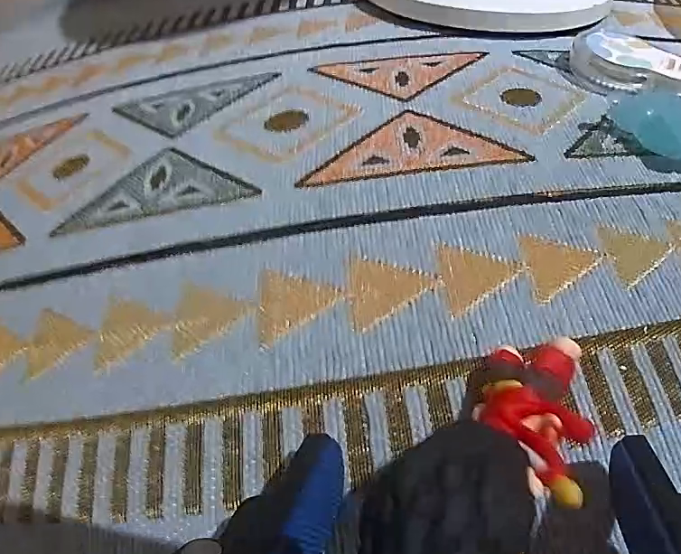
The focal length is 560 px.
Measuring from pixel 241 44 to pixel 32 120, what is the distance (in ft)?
0.397

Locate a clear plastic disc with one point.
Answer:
[636, 61]

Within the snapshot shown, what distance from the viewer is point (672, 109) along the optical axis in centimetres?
17.9

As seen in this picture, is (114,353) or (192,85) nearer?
(114,353)

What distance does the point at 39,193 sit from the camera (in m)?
0.214

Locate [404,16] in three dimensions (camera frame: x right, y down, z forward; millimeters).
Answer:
(29, -143, 280)

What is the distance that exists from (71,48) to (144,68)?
0.092 m

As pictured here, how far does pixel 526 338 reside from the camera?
0.466 feet

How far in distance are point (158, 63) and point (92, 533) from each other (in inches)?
9.35

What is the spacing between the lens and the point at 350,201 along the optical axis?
0.184 m

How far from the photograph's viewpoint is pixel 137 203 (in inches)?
7.81

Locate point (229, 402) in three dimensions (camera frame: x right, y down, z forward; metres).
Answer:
(-0.030, 0.032, 0.140)

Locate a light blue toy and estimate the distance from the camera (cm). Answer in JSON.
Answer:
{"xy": [667, 129], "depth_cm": 17.8}

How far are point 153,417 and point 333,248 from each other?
0.073 metres

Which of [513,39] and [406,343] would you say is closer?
[406,343]

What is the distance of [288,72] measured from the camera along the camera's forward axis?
0.249 meters

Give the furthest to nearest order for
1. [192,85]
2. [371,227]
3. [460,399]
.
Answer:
[192,85] → [371,227] → [460,399]

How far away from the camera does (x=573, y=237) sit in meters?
0.164

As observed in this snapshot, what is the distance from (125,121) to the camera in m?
0.240
